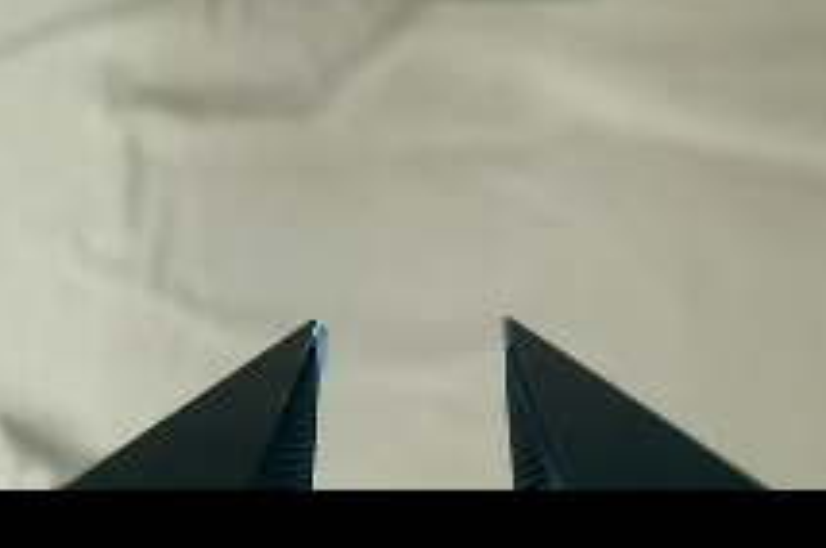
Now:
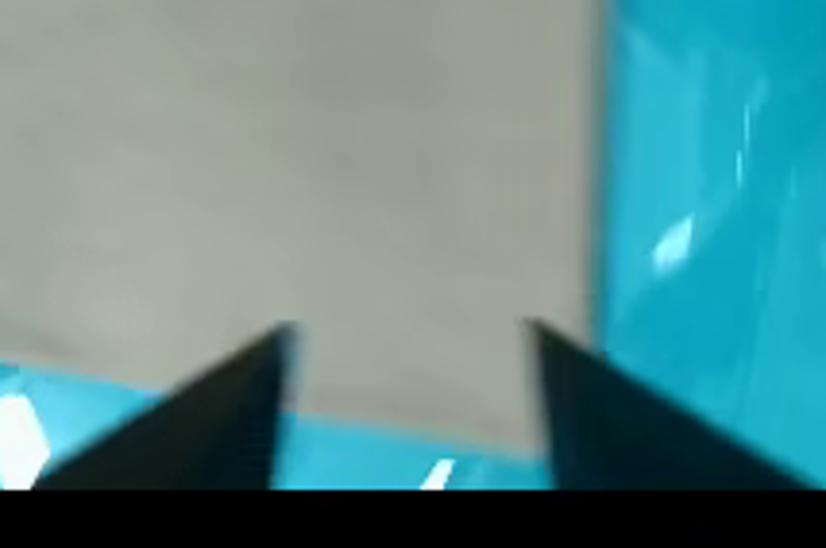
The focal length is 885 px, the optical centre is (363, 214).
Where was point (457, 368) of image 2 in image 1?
out of view
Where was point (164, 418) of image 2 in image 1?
on the gripper
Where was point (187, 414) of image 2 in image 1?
on the gripper
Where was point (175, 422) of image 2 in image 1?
on the gripper
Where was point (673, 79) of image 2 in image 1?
out of view
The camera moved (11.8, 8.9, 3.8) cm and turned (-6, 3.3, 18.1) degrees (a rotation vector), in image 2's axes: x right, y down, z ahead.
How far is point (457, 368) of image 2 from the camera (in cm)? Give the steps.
Same point in image 1: out of view, so can't triangulate
Estimated depth ~ 35.3 cm
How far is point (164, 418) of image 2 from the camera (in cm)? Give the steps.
Same point in image 1: it moves with the camera, so can't triangulate
Estimated depth ~ 12.2 cm
